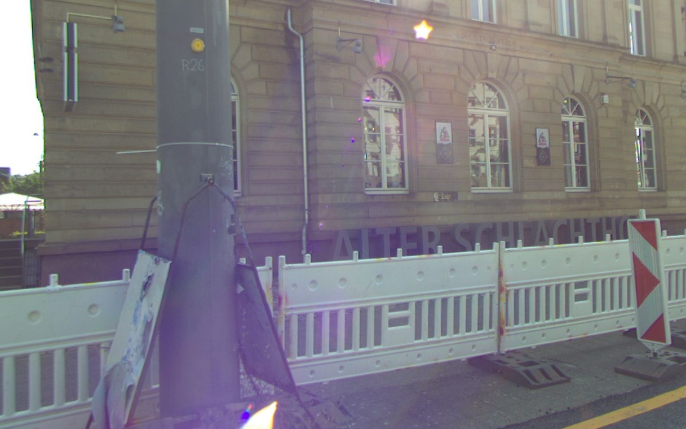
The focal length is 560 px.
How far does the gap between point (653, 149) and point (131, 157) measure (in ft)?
56.2

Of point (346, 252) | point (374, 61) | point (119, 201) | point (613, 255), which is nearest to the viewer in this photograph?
point (613, 255)

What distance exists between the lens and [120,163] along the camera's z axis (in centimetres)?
1058

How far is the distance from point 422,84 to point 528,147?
372 centimetres

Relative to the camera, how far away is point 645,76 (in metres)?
18.4

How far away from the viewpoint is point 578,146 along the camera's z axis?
17171mm

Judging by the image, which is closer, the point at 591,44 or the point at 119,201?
the point at 119,201

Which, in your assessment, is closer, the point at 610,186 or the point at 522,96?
the point at 522,96

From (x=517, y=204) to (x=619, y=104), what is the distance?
5134 millimetres

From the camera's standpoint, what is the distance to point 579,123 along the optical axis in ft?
55.2

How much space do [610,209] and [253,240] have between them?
1089 centimetres

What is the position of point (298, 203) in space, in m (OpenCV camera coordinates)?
(-0.98, -0.24, 12.37)

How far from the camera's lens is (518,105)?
1503 centimetres

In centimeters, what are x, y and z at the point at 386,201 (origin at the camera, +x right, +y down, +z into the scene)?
(100, -29, 1289)

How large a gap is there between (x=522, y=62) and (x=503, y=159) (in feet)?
8.48

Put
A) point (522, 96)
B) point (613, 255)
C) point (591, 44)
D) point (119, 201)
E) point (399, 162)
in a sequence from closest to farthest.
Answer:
point (613, 255) < point (119, 201) < point (399, 162) < point (522, 96) < point (591, 44)

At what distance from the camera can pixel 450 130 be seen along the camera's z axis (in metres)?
13.8

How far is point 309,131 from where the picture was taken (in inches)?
488

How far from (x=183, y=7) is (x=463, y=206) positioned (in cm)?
1157

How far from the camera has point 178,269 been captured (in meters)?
11.1

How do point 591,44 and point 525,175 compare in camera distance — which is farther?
point 591,44

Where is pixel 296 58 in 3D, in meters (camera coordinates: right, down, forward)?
(-1.05, -3.37, 12.39)

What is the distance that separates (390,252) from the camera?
12305mm
